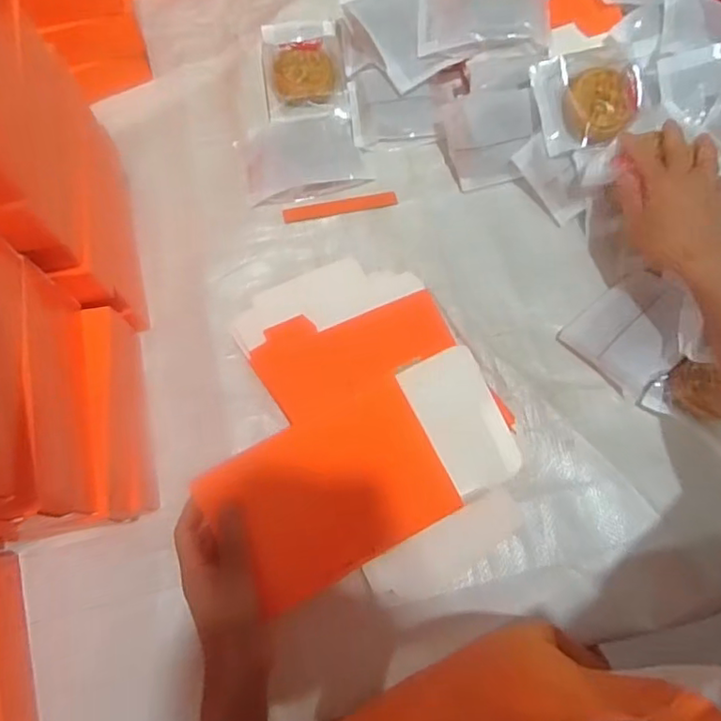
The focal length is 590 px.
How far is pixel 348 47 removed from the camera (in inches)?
26.25

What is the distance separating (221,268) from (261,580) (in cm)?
31.1

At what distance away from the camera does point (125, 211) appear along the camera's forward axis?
594mm

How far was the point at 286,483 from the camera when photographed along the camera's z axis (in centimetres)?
42.3

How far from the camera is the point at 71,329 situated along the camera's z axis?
1.479ft

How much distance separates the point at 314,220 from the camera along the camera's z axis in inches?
23.99

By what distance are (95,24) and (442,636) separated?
63.3 centimetres

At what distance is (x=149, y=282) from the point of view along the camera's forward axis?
60.0cm

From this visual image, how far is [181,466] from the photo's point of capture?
53.3 centimetres

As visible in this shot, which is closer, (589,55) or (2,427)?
(2,427)

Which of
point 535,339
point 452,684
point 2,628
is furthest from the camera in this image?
point 535,339

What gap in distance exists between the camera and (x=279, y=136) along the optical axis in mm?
625

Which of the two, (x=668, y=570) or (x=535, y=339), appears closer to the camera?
(x=668, y=570)

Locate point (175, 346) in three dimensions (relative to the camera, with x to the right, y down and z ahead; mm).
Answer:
(-178, -13, 565)

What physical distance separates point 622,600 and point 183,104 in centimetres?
66.7

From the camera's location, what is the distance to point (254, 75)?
0.67 m

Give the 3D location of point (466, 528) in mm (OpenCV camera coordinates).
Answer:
(92, 145, 517)

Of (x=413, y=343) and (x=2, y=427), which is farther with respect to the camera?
(x=413, y=343)

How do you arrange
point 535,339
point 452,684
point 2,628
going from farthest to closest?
1. point 535,339
2. point 2,628
3. point 452,684

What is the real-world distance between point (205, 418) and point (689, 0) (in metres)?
0.62

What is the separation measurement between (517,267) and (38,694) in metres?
0.57

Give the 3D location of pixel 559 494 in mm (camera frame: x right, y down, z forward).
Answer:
(176, 119, 530)

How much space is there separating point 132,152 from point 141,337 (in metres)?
0.22
